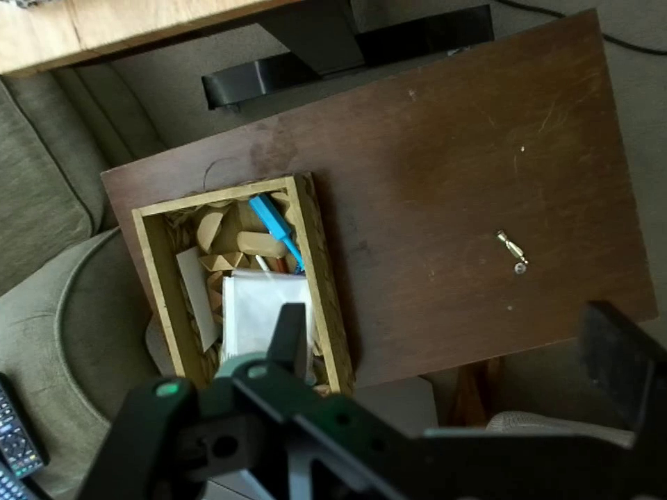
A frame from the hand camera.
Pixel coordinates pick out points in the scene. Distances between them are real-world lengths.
Euclidean distance the point at <350, 77> to the point at <423, 380> = 73.9 cm
the point at <611, 476> depth from viewpoint = 8.1 cm
range the point at <86, 173> to the point at <462, 69> = 64.4 cm
depth gap the point at <423, 380> vs the point at <86, 173> = 36.4 cm
the point at <105, 139> to the point at <611, 476> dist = 104.0 cm
closer to viewer the point at <105, 139> vs the point at <633, 367> = the point at <633, 367>
the point at <350, 77> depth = 113.4 cm
the point at <462, 69> distance from lens = 60.7 cm
